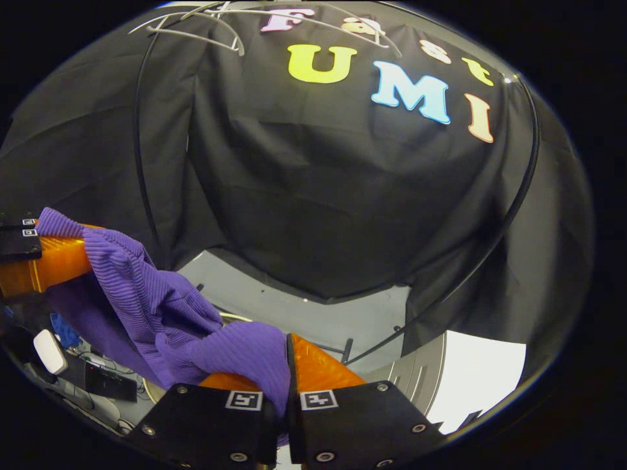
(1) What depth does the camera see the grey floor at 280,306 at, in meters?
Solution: around 1.006 m
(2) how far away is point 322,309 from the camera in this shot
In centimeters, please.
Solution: around 105.7 cm
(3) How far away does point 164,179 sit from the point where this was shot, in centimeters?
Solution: around 75.7 cm
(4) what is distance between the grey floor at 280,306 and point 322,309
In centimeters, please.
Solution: around 22.9 cm
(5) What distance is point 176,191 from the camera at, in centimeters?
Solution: around 82.2 cm
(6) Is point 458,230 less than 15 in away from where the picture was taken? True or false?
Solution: false
